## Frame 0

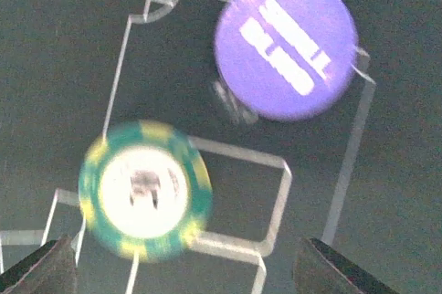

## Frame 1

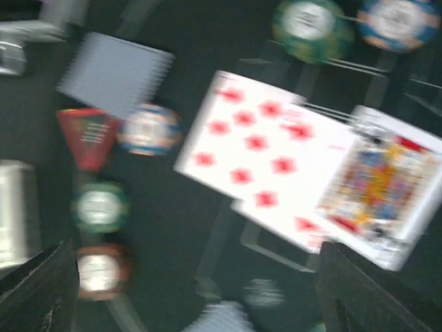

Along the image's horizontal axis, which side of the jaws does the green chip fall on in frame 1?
Right
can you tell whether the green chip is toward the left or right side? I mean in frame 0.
Left
